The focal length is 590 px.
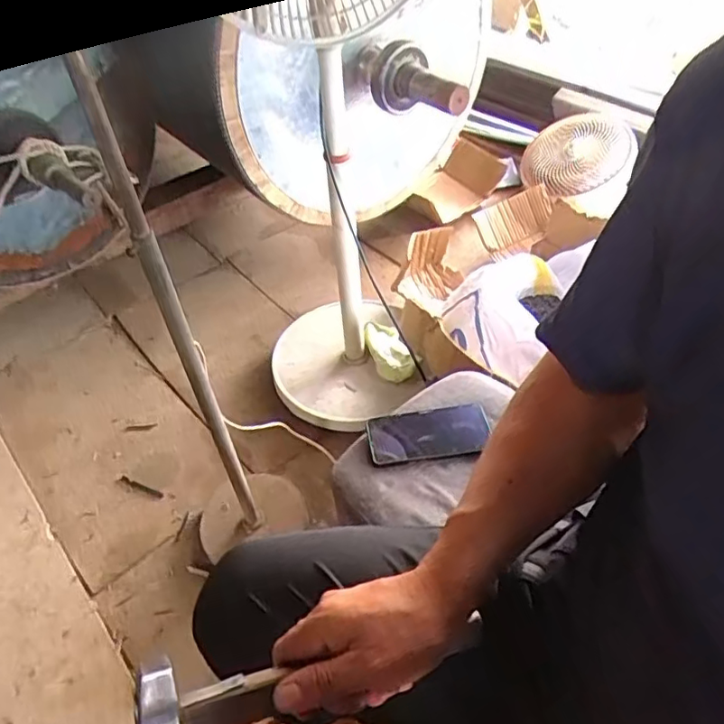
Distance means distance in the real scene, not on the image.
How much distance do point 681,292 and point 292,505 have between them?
81.0 cm

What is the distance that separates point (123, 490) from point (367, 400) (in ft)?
1.50

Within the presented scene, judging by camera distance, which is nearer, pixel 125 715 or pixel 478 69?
pixel 125 715

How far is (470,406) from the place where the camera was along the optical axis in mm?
812

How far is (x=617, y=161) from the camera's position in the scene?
1442 millimetres

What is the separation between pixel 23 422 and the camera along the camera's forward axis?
1.11 metres

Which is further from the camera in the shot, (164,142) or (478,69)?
(164,142)

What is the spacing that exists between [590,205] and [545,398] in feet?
3.83

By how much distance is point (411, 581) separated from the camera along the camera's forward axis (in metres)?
0.40

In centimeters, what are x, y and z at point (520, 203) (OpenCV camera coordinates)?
(37.3, -37.3, 138.1)

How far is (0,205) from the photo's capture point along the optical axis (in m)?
1.01

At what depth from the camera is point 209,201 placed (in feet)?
5.29

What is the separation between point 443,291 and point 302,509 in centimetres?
60.3

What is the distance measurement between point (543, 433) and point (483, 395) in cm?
39.5

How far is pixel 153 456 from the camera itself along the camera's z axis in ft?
3.54

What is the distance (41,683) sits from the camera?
80.9cm

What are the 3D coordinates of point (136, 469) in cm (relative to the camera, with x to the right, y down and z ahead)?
(-40.7, 19.5, 106.0)

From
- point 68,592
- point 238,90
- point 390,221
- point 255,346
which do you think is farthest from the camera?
point 390,221

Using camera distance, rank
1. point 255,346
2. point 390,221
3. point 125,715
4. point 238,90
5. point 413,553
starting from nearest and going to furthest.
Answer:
1. point 413,553
2. point 125,715
3. point 238,90
4. point 255,346
5. point 390,221

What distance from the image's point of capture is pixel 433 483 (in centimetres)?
73.7

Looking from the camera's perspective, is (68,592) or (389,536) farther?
(68,592)

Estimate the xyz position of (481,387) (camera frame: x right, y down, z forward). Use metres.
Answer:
(0.170, 0.037, 0.836)

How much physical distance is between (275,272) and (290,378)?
1.216 feet
